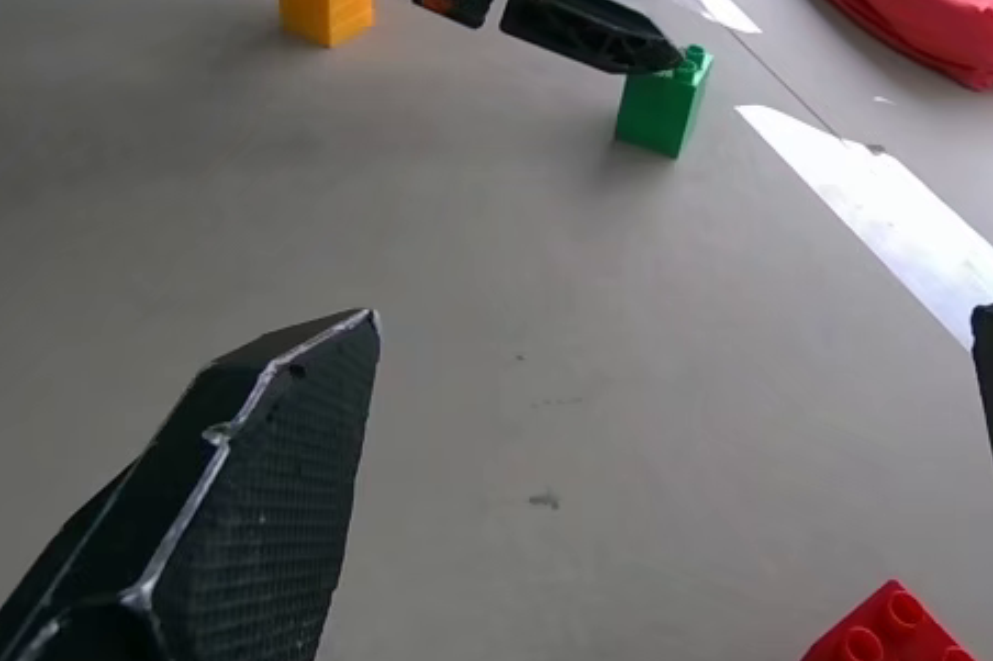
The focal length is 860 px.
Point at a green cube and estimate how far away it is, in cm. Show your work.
Pixel: (657, 106)
Edge pixels: (627, 83), (698, 106)
Size in pixels = sqrt((698 - 627)**2 + (106 - 83)**2) = 75 px
Actual size ~ 3.2 cm
Depth = focal length * actual size / size in pixels = 860 * 3.2 / 75 = 36.7 cm
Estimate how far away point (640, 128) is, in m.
0.37
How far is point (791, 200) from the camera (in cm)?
36.5
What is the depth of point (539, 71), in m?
0.41
